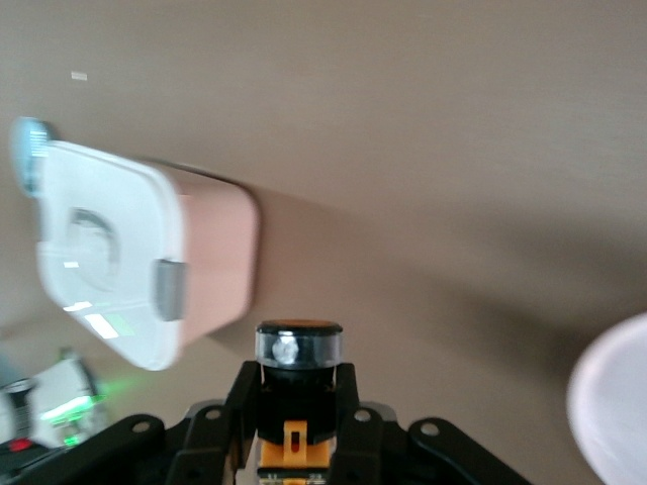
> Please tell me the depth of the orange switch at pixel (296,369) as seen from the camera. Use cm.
14.0 centimetres.
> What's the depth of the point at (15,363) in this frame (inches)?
49.3 inches.
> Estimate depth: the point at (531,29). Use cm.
31.9 centimetres.
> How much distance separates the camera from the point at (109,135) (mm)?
728 millimetres.
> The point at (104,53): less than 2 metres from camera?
Yes.
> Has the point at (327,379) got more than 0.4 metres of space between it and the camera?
No.
